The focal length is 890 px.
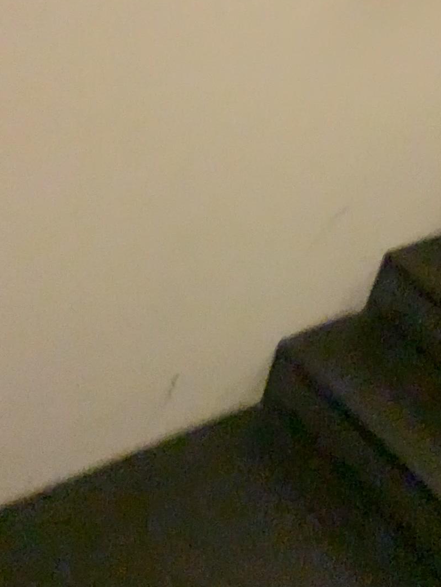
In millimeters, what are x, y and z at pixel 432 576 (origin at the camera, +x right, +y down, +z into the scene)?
(399, 536, 1638)

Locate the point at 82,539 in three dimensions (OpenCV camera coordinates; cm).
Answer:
(-25, 44, 158)

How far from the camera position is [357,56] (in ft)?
4.89

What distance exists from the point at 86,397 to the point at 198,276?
30 cm

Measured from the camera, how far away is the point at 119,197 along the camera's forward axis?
53.4 inches

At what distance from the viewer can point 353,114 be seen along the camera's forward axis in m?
1.58

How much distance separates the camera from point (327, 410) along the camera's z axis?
186cm

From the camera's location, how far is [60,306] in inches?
56.1

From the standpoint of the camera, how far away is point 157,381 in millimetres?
1717

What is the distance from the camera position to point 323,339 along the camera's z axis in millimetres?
1935

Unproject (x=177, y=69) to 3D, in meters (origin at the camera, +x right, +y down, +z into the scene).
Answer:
(-0.06, -0.32, 1.27)

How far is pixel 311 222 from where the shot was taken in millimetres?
1715

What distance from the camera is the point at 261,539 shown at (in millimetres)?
1646

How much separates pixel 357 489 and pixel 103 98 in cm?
98
